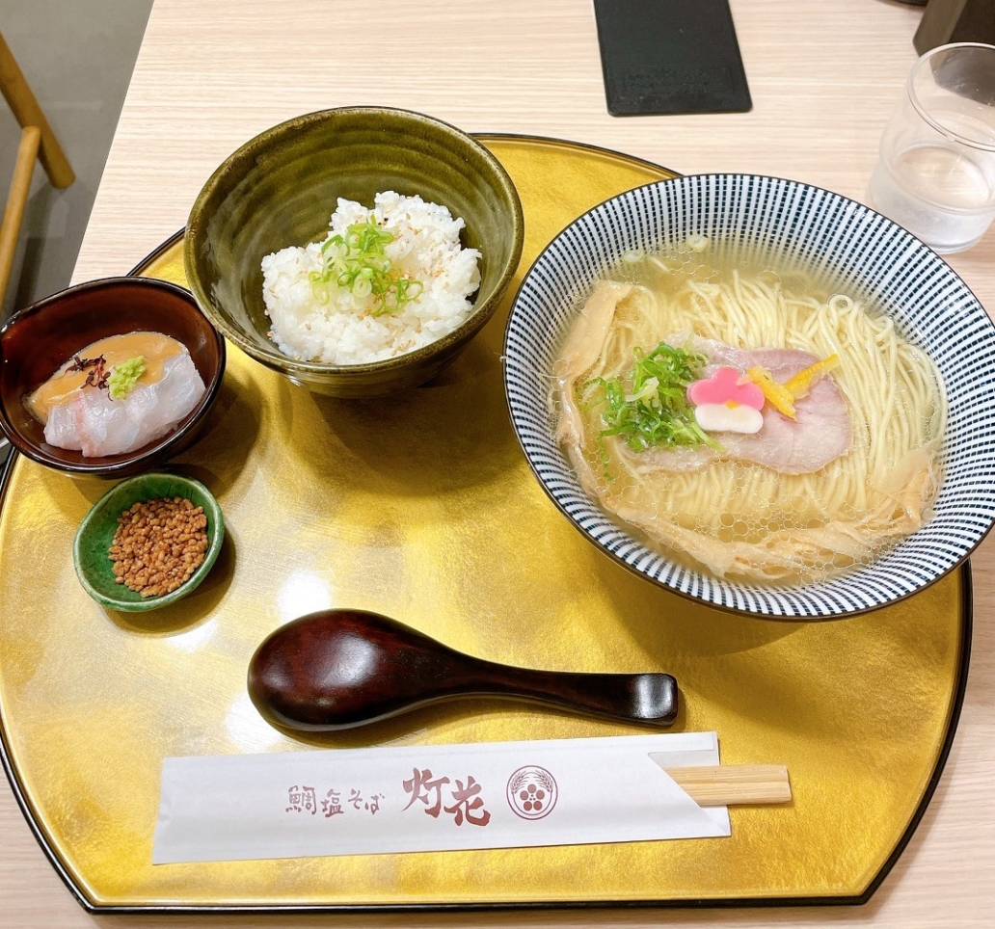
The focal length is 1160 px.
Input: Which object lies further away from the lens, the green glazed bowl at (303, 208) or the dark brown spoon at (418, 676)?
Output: the green glazed bowl
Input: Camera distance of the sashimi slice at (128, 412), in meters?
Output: 0.453 m
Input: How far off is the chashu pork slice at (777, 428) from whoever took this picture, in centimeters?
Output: 45.6 cm
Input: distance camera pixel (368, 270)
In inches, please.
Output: 18.2 in
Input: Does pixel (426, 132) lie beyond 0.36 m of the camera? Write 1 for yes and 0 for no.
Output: 1
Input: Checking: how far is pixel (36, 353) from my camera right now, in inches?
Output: 18.4 in
